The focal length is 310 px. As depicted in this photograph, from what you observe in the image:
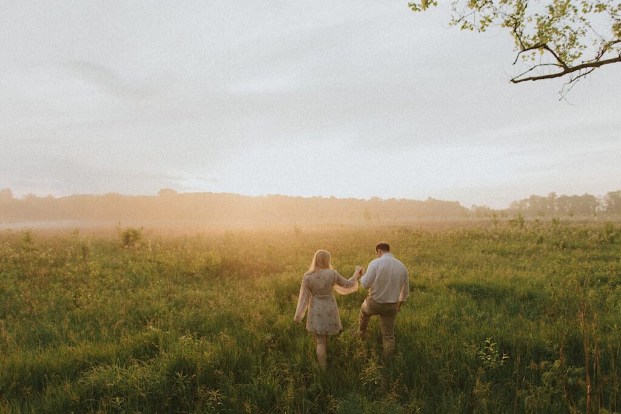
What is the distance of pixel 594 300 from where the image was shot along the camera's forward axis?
8.89m

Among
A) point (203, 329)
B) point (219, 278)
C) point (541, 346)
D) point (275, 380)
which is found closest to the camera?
point (275, 380)

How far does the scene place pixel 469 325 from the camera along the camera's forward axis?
6.89 meters

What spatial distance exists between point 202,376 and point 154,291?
670cm

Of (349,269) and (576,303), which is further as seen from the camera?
(349,269)

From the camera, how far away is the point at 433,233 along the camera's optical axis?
29234 mm

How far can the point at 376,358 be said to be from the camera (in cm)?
534

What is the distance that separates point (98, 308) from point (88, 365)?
411 centimetres

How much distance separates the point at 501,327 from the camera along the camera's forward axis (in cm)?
663

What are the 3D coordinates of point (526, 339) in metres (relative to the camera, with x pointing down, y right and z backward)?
(2.50, 4.08, -5.84)

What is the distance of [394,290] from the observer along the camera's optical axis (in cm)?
568

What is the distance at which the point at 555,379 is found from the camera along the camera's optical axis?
4.79 metres

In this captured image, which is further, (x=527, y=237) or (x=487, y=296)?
(x=527, y=237)

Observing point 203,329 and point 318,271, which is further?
point 203,329

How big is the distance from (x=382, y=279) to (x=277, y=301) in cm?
438

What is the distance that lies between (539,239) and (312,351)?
22095 mm

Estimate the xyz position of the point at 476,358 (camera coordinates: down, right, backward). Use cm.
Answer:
(265, 290, -539)

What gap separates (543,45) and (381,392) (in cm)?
1376

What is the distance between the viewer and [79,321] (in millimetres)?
8320

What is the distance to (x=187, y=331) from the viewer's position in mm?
6641

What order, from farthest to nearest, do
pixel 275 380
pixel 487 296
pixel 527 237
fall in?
pixel 527 237 → pixel 487 296 → pixel 275 380

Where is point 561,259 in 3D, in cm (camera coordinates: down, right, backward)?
(262, 1249, -1533)

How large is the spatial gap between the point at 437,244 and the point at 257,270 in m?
13.2
